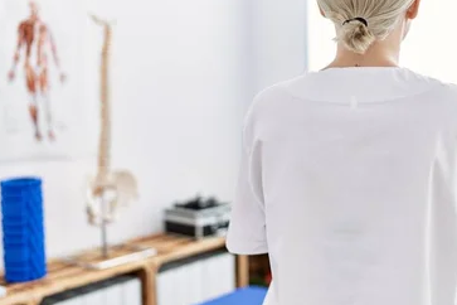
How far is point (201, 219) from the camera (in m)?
3.017
